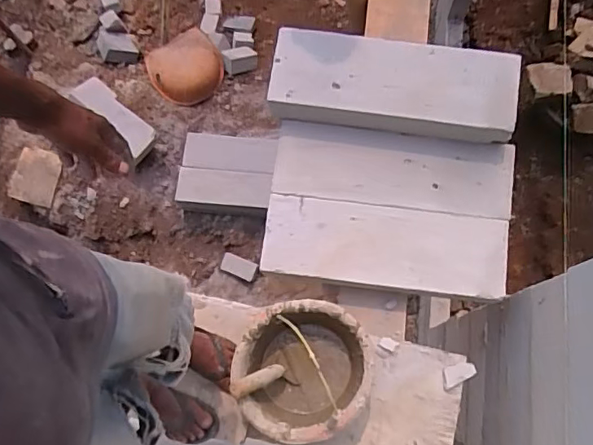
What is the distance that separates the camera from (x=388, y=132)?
1.418m

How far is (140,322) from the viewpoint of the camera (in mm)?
644

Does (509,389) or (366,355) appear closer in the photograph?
(366,355)

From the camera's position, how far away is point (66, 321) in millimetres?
522

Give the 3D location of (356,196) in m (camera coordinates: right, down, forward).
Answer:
(0.158, -0.068, 1.404)

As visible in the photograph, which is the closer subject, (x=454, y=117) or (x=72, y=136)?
(x=72, y=136)

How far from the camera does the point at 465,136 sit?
1.377 meters

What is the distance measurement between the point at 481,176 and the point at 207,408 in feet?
3.005

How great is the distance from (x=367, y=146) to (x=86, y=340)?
3.376 ft

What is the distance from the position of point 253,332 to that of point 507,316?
79.5 centimetres

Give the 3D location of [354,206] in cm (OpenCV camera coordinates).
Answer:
(15.4, -4.2, 139.8)

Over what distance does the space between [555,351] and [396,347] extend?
1.244ft

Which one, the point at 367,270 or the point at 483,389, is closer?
the point at 367,270

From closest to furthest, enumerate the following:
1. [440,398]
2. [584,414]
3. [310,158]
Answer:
[584,414] < [440,398] < [310,158]

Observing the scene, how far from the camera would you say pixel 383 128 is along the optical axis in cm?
140.4

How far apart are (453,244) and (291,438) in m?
0.612

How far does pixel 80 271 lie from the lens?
22.10 inches

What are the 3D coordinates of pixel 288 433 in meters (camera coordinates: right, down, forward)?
(-0.016, 0.448, 1.126)

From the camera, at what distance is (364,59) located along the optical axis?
4.528ft

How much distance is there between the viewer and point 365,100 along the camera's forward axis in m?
1.354

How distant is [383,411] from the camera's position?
1.313m

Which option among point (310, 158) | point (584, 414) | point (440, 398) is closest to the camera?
point (584, 414)
